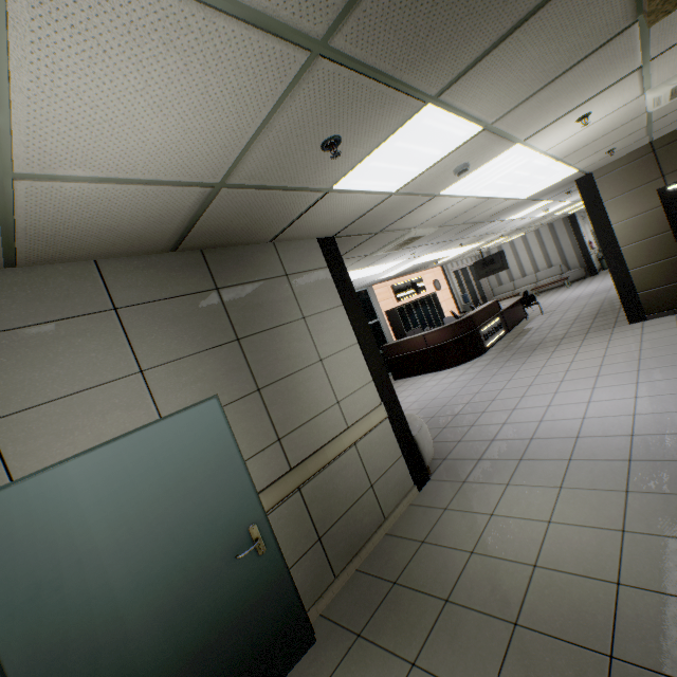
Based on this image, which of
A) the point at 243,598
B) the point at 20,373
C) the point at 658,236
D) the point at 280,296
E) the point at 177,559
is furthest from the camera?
the point at 658,236

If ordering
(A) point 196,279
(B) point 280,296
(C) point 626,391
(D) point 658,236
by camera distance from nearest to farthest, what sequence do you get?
(A) point 196,279 → (B) point 280,296 → (C) point 626,391 → (D) point 658,236

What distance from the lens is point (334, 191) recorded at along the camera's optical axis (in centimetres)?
292

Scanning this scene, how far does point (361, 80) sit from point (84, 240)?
6.18 feet

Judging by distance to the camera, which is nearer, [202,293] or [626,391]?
[202,293]

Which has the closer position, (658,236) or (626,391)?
(626,391)

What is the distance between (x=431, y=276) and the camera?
1598 centimetres

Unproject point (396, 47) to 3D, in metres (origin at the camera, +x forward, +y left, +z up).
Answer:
(1.56, -0.27, 1.34)

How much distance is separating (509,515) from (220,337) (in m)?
3.09

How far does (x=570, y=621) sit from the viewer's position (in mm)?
2070

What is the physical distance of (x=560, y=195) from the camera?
8.58m

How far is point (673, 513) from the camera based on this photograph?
2.51m

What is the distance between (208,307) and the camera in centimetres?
293

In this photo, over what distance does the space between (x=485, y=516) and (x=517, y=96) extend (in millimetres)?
3576

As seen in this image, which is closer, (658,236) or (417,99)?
(417,99)

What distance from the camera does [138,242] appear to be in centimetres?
242

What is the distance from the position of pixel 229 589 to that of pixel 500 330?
1074 cm

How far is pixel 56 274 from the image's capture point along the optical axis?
227cm

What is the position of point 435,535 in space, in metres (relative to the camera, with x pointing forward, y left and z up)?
(3.26, -0.93, -1.90)

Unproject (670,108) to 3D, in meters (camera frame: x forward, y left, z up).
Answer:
(4.50, -4.41, 3.06)

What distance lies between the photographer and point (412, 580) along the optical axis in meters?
2.85

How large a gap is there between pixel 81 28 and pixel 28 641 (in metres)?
2.69

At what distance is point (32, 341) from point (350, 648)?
3014 mm
